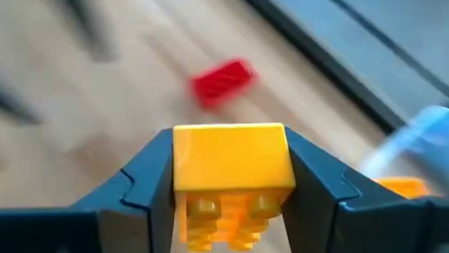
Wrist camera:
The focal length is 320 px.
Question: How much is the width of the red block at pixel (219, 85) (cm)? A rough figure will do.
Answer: 4 cm

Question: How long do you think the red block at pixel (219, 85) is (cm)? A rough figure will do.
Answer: 7 cm

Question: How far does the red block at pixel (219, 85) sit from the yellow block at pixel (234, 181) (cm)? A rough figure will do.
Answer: 25 cm

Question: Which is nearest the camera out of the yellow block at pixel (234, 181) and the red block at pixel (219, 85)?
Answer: the yellow block

